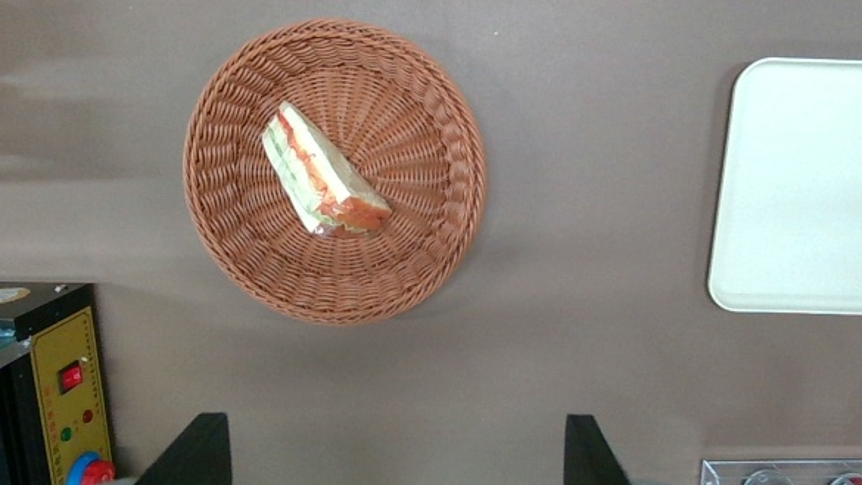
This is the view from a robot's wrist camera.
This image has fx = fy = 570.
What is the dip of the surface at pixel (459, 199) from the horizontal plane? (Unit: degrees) 59°.
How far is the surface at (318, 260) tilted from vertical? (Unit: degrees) 80°.
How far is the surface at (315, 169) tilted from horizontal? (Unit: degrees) 42°.
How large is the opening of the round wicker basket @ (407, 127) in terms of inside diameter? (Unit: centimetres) 27.4cm.
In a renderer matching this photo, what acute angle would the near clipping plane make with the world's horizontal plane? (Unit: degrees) 13°.
